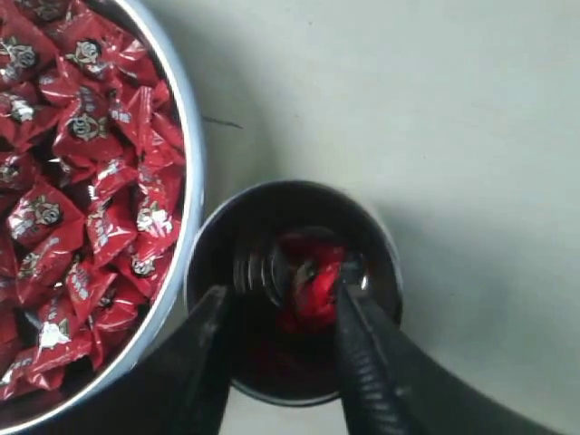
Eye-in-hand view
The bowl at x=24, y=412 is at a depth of 0.196 meters.
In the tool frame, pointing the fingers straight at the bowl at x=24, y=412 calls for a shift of 0.114 meters to the left and 0.084 meters down.
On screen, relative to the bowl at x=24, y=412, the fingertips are higher.
